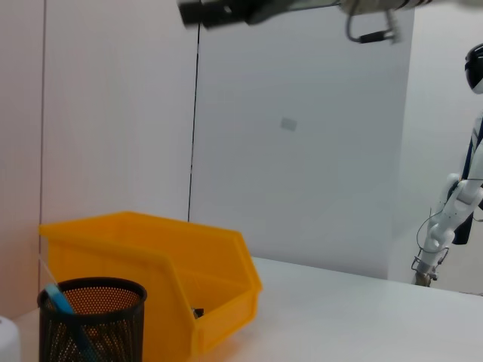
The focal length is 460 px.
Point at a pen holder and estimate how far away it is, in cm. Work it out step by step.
Position in the image: (91, 325)
Opposite edges: (39, 319), (144, 319)
Span in the image = 144 − 39 = 105 px
Physical span ≈ 7.7 cm
Depth = focal length × physical span / span in the image = 460 × 7.7 / 105 = 33.7 cm
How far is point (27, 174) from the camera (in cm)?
54.7
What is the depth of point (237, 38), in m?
0.884
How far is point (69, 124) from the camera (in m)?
0.603
